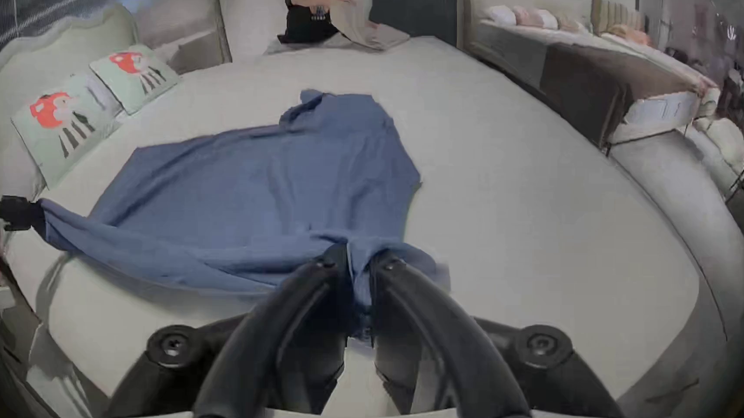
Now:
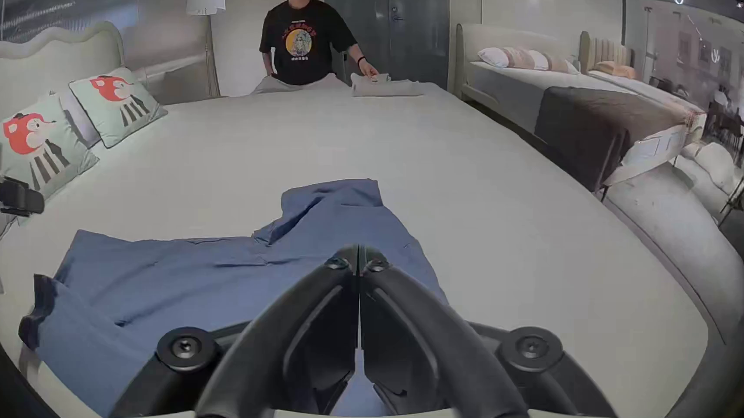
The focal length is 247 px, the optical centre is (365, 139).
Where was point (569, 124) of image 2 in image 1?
[572, 79]
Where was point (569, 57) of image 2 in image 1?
[580, 18]
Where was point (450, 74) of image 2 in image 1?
[459, 34]
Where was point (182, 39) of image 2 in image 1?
[193, 13]
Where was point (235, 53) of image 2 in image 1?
[244, 22]
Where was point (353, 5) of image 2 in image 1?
out of view
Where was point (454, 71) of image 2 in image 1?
[463, 31]
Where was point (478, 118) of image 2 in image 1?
[469, 64]
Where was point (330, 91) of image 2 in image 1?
[334, 47]
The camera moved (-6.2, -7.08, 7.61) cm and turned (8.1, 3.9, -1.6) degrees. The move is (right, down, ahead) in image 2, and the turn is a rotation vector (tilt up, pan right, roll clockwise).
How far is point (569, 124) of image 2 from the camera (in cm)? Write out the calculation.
Match in image 1: (572, 79)
Lens distortion: too large to triangulate
Depth by eye: about 118.4 cm
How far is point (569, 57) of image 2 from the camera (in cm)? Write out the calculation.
Match in image 1: (580, 18)
Lens distortion: too large to triangulate
Depth by eye: about 269.9 cm
